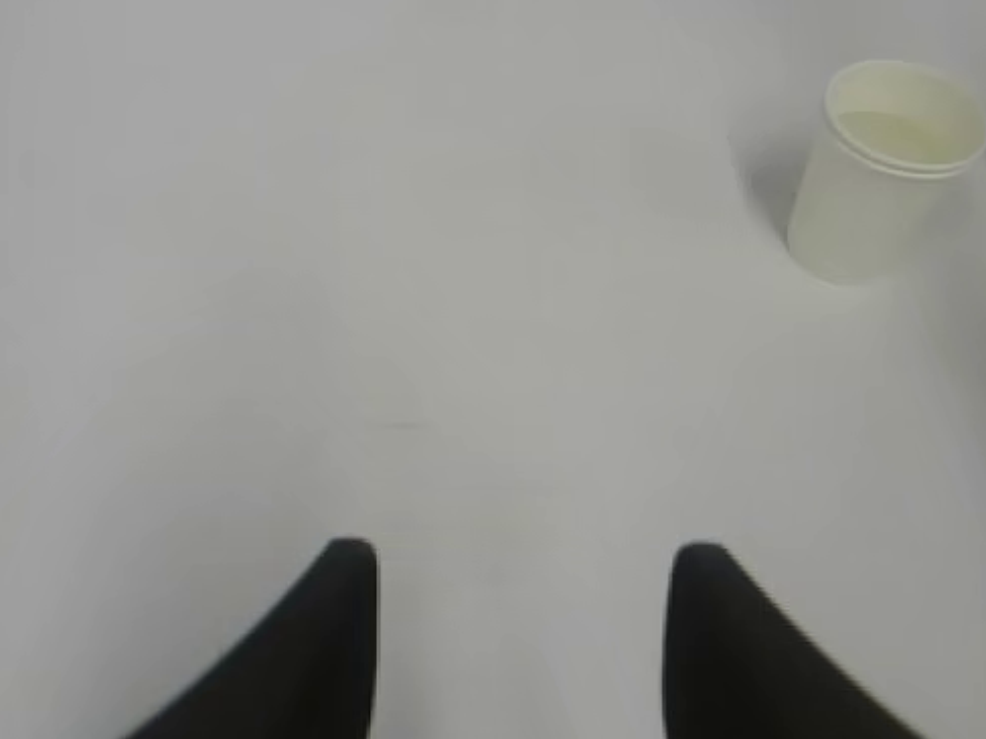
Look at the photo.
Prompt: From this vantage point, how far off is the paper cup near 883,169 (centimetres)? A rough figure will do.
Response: ~41 cm

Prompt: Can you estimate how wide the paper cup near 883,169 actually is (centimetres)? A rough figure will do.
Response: ~6 cm

